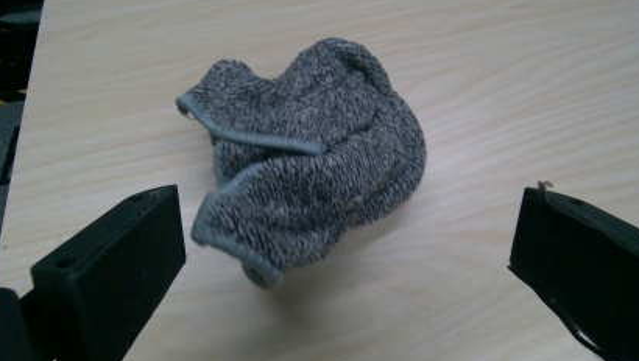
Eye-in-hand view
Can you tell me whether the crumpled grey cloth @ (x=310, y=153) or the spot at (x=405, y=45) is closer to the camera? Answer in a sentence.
Of the two, the crumpled grey cloth @ (x=310, y=153) and the spot at (x=405, y=45), the one nearest the camera is the crumpled grey cloth @ (x=310, y=153).
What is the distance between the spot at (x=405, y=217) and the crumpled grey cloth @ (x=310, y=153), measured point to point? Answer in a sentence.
Measured point to point, the spot at (x=405, y=217) and the crumpled grey cloth @ (x=310, y=153) are 7 cm apart.
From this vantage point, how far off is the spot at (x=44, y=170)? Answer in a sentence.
In this image, the depth of the spot at (x=44, y=170) is roughly 20 cm.
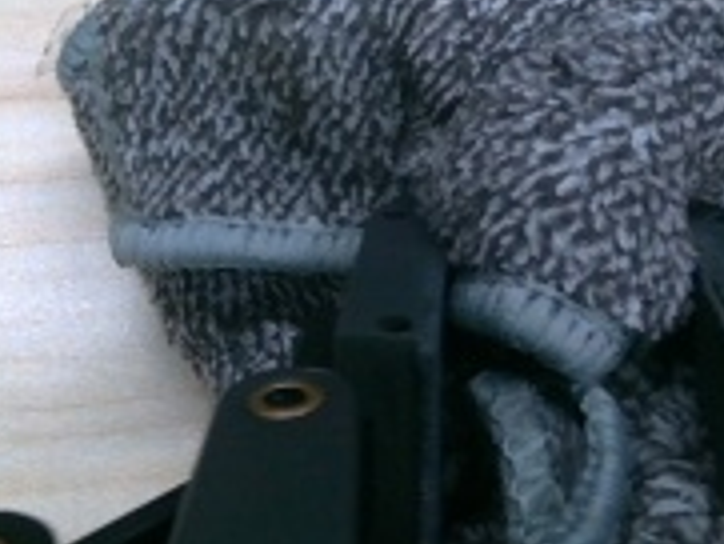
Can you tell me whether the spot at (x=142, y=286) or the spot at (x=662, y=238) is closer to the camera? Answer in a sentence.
Of the two, the spot at (x=142, y=286) and the spot at (x=662, y=238), the one nearest the camera is the spot at (x=662, y=238).
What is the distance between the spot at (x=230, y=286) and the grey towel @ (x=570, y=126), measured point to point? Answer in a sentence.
Measured point to point, the spot at (x=230, y=286) and the grey towel @ (x=570, y=126) are 4 cm apart.
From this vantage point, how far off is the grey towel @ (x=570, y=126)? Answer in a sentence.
In this image, the depth of the grey towel @ (x=570, y=126) is roughly 8 cm.
